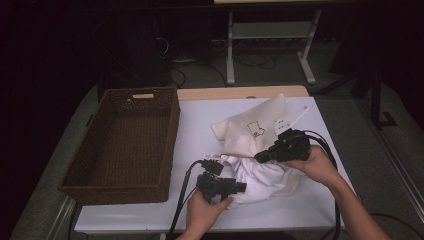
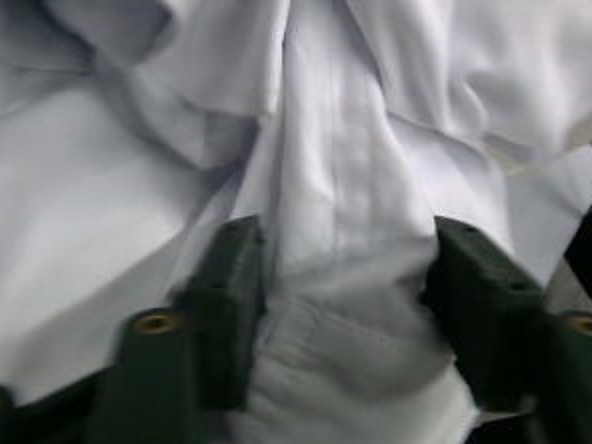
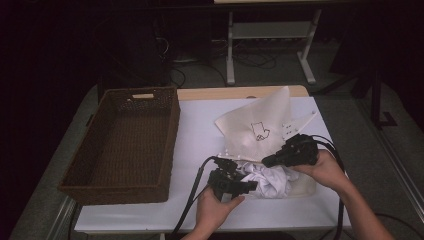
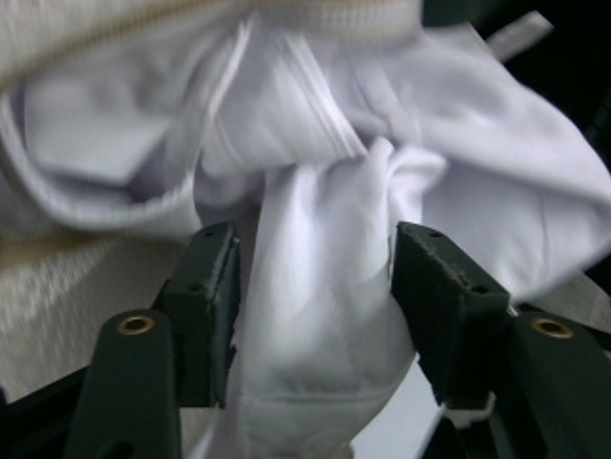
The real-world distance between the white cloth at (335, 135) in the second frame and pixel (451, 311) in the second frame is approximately 4 centimeters.
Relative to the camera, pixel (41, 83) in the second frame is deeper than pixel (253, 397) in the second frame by 3 centimeters.
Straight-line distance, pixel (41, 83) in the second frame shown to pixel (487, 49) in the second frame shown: 12 centimeters.
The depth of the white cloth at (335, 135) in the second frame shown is 9 centimeters.
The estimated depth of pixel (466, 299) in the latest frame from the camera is 7 centimeters.
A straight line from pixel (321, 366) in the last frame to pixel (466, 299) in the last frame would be 3 centimeters long.
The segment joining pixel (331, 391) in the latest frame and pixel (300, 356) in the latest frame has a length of 1 centimeter.
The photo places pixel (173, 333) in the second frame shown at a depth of 7 centimeters.
